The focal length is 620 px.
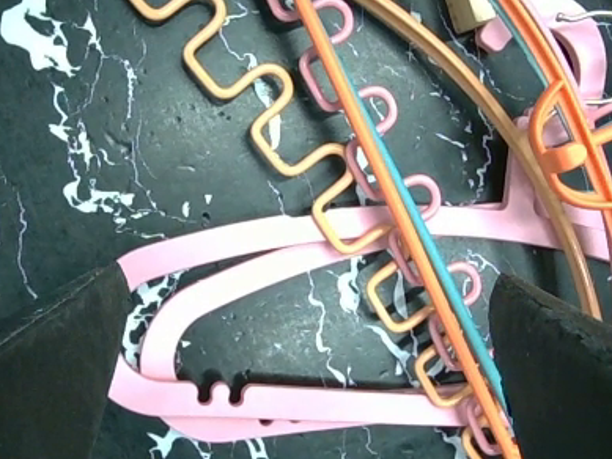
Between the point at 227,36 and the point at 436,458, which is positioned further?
the point at 436,458

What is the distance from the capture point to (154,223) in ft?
0.967

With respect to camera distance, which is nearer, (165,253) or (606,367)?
(606,367)

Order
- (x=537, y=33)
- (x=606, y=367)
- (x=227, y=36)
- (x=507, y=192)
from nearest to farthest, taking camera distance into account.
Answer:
(x=606, y=367), (x=537, y=33), (x=227, y=36), (x=507, y=192)

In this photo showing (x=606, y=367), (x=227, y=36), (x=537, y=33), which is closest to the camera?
(x=606, y=367)

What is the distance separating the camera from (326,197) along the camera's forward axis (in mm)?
298

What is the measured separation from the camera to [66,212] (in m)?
0.286

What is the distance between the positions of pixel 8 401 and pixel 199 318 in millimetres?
207

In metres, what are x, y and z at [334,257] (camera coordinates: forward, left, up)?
(0.308, -0.014, -0.014)

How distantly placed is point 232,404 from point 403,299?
102 mm

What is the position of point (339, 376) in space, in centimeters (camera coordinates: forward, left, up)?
(31.9, -1.7, -7.5)

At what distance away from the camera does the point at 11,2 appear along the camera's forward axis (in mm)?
276

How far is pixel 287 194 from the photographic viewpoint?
1.013 ft

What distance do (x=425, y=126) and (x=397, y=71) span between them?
0.032m

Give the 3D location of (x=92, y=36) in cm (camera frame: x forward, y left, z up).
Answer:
(28.4, 10.0, 9.0)

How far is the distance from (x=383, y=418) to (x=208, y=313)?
0.334 ft

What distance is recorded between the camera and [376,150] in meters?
0.280

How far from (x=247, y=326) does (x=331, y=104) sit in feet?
0.378

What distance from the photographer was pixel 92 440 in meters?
0.130

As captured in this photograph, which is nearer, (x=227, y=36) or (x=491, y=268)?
(x=227, y=36)

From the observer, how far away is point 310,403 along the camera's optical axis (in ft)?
0.988

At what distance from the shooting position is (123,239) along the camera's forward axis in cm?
29.2

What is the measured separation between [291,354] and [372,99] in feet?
0.445
